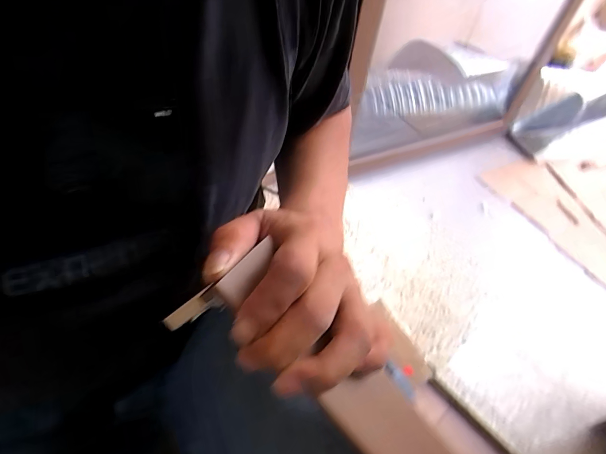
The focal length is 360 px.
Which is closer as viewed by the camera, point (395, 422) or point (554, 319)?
point (395, 422)

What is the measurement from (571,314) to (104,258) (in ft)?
3.96

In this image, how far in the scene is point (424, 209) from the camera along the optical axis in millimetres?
1088

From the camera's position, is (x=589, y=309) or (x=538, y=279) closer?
(x=589, y=309)

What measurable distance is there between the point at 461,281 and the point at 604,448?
0.38 metres

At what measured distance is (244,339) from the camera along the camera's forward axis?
182 mm

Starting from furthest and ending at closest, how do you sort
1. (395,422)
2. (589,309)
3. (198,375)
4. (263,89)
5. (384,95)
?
(384,95) > (589,309) > (198,375) > (263,89) > (395,422)

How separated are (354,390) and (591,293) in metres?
1.03

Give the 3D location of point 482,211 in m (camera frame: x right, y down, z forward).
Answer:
(0.555, -0.047, 1.122)

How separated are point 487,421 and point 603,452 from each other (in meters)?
0.20

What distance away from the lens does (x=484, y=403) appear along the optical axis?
645 mm

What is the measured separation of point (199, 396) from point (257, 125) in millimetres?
221

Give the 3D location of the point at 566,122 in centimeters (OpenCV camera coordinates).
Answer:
(94.5, -37.4, 130.7)

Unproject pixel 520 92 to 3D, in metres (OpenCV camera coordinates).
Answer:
(0.767, -0.474, 1.283)

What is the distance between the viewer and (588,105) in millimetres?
1289

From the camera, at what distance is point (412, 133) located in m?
1.25

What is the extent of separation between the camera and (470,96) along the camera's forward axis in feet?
4.17

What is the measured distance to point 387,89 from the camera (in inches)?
49.43

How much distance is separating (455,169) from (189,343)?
114.9 cm

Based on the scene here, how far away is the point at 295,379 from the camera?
0.593 ft

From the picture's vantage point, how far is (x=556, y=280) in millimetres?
1029

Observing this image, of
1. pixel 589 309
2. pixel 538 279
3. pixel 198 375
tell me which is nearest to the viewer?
pixel 198 375

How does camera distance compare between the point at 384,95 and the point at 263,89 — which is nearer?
the point at 263,89
